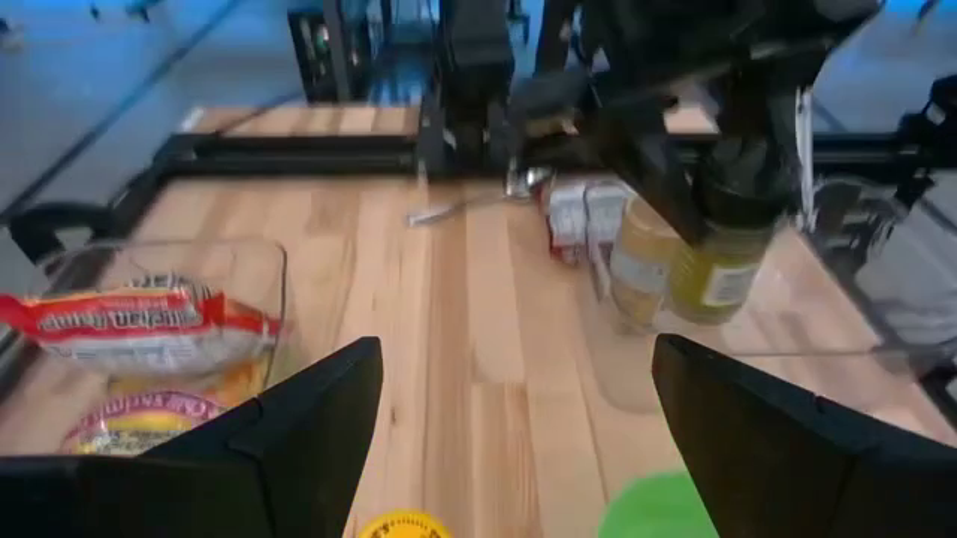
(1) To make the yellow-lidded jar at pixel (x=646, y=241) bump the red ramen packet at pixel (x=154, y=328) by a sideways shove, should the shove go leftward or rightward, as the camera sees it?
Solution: leftward
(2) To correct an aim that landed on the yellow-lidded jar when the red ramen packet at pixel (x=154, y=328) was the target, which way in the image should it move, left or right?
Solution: left
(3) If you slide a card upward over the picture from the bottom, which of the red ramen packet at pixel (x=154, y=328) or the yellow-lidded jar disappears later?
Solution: the yellow-lidded jar
